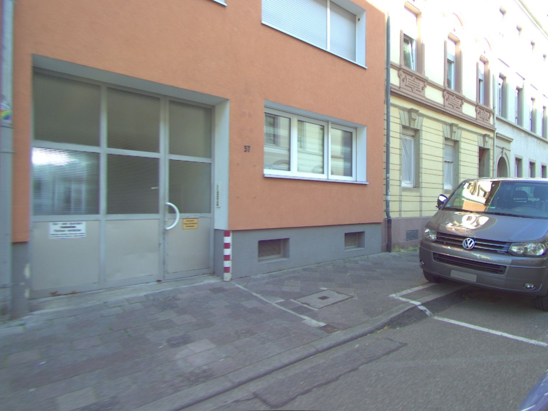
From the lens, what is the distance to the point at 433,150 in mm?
10670

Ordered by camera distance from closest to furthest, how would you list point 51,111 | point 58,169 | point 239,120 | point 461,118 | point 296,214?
point 58,169 < point 239,120 < point 296,214 < point 51,111 < point 461,118

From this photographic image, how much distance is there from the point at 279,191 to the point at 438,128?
23.2 feet

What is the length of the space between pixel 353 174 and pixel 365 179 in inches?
13.4

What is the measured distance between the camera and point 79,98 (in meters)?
4.90

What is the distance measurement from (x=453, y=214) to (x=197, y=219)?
4379 millimetres

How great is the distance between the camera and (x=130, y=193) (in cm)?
536

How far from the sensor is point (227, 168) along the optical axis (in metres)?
5.97

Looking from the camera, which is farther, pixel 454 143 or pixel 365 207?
pixel 454 143

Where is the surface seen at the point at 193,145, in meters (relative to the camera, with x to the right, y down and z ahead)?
(-1.68, -1.20, 7.16)

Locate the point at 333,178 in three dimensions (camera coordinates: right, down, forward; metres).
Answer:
(1.35, -0.59, 7.64)

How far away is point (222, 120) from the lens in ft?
20.0

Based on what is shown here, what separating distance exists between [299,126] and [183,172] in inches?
108

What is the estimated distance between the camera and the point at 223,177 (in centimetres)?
607

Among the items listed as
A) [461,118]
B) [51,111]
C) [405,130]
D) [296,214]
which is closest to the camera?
[296,214]

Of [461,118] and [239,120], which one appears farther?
[461,118]

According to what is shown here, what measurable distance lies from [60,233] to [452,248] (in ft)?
18.7

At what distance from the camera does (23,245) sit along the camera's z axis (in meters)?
4.20

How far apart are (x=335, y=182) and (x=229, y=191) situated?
109 inches

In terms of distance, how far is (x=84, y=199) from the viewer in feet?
16.3

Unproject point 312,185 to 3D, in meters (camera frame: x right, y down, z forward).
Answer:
(0.83, -0.42, 7.19)

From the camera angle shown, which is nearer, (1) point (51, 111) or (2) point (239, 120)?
(2) point (239, 120)

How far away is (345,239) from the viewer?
8.27 m
